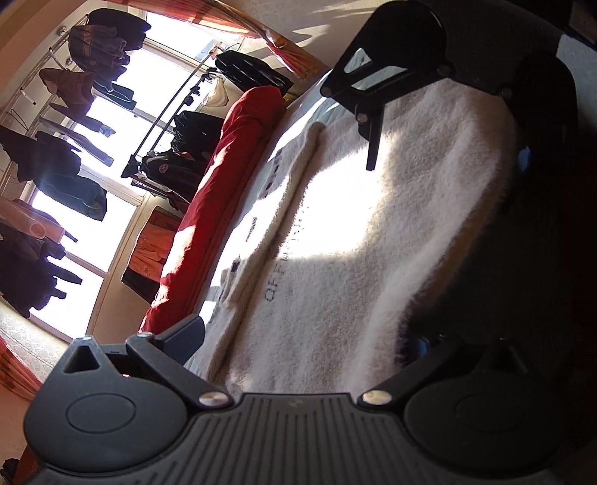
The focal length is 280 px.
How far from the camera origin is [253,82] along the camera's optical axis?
2059 mm

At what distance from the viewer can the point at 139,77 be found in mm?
2184

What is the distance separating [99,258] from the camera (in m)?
2.154

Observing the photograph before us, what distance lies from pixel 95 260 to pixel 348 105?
277.3cm

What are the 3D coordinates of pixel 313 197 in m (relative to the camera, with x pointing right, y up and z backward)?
(0.024, 0.073, -0.371)

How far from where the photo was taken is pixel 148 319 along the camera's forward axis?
908 millimetres

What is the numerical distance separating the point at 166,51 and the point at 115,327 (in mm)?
2965

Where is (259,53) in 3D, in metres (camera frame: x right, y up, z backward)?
(-0.319, 1.731, -1.967)

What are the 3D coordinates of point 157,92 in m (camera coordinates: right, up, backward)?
(-1.454, 1.678, -2.314)

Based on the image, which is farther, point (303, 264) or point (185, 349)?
point (303, 264)

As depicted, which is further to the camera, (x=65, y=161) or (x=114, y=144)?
(x=114, y=144)

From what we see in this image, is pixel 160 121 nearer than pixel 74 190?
No

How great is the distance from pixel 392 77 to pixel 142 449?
0.563ft

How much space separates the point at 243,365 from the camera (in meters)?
0.325

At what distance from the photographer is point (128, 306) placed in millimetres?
2187

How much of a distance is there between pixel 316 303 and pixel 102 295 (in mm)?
2621

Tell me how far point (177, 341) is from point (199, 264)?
2.759ft

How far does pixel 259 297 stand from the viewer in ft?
1.248

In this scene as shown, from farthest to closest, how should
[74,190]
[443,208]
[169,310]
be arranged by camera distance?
[74,190], [169,310], [443,208]

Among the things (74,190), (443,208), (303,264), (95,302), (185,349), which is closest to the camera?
(185,349)

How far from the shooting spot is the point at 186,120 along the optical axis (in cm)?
214.9

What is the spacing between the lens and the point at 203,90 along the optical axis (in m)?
2.388

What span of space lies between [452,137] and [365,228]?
0.113 meters
